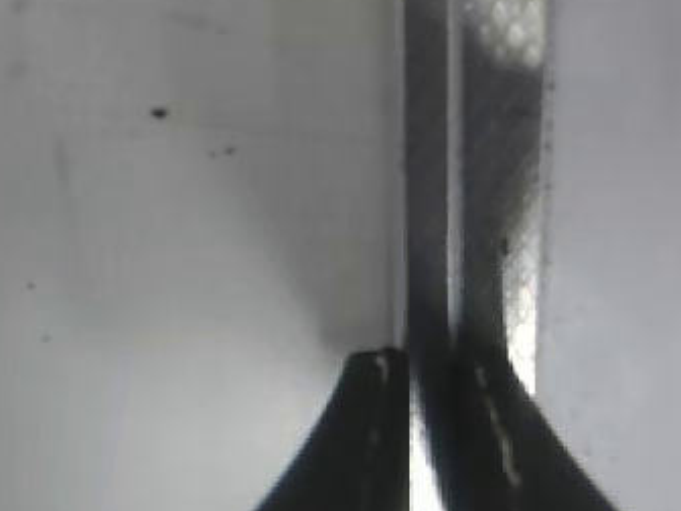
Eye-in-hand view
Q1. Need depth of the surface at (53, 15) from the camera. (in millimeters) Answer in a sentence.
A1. Looking through the camera, the surface at (53, 15) is about 100 mm away.

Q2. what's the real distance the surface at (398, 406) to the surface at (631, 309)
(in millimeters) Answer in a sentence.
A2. The actual distance between the surface at (398, 406) and the surface at (631, 309) is close to 28 mm.

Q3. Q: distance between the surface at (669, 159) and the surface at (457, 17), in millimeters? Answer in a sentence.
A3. The estimated distance from the surface at (457, 17) to the surface at (669, 159) is 27 mm.

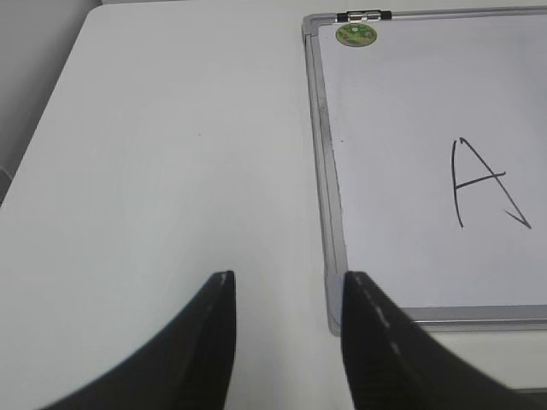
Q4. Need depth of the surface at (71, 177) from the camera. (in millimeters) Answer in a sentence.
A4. Looking through the camera, the surface at (71, 177) is about 446 mm away.

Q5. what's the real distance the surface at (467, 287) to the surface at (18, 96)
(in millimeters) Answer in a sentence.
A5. The actual distance between the surface at (467, 287) and the surface at (18, 96) is close to 547 mm.

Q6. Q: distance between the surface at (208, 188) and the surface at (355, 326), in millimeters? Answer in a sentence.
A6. The estimated distance from the surface at (355, 326) to the surface at (208, 188) is 340 mm.

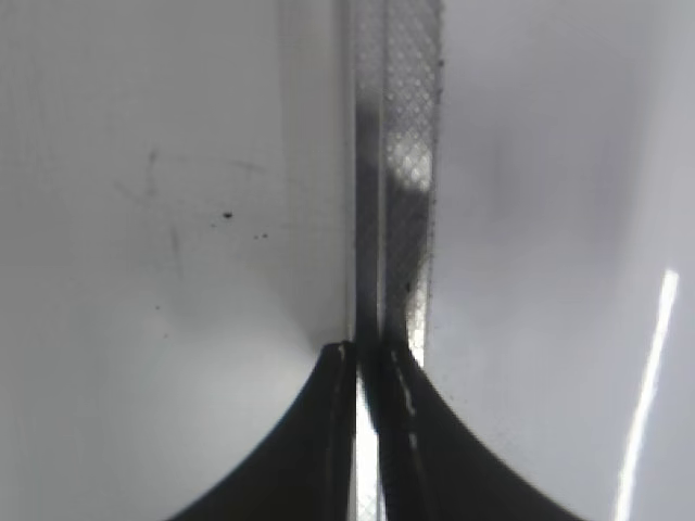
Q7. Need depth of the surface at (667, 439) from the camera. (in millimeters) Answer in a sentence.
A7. Looking through the camera, the surface at (667, 439) is about 132 mm away.

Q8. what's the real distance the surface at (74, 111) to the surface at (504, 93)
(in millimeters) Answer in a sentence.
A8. The actual distance between the surface at (74, 111) and the surface at (504, 93) is close to 80 mm.

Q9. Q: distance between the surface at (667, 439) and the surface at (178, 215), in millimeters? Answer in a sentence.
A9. The estimated distance from the surface at (178, 215) to the surface at (667, 439) is 126 mm.

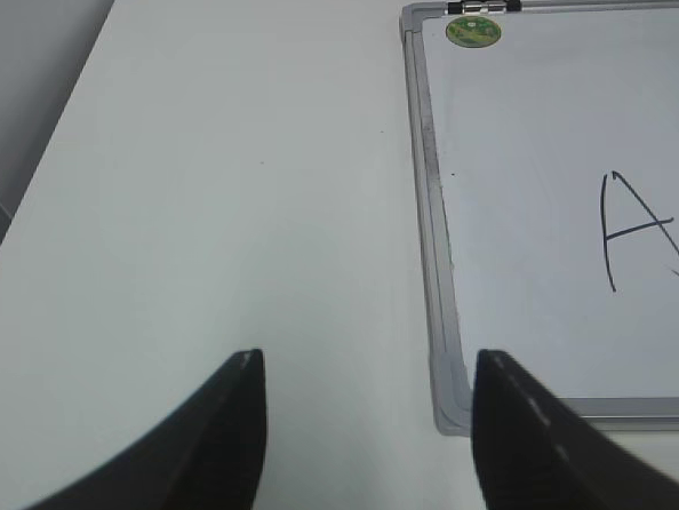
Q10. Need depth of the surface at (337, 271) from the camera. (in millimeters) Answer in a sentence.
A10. Looking through the camera, the surface at (337, 271) is about 405 mm away.

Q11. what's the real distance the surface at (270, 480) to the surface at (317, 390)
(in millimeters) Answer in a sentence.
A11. The actual distance between the surface at (270, 480) and the surface at (317, 390) is close to 58 mm.

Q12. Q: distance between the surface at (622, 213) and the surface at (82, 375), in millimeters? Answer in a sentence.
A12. The estimated distance from the surface at (82, 375) to the surface at (622, 213) is 394 mm.

